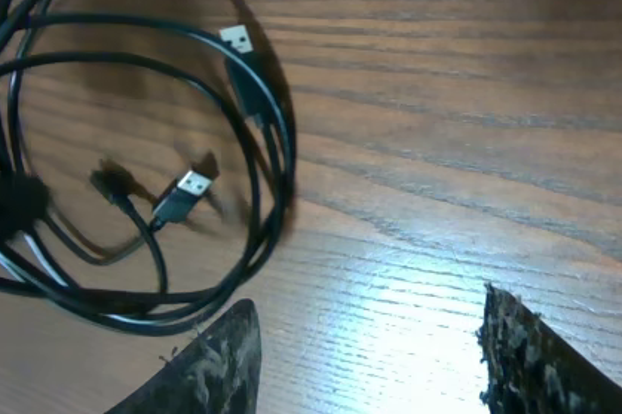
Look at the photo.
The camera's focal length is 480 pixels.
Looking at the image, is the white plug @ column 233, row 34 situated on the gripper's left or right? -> left
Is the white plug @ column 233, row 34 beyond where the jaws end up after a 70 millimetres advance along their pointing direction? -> yep
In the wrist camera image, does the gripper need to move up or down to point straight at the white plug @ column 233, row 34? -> up
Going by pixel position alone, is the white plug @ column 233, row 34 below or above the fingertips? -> above
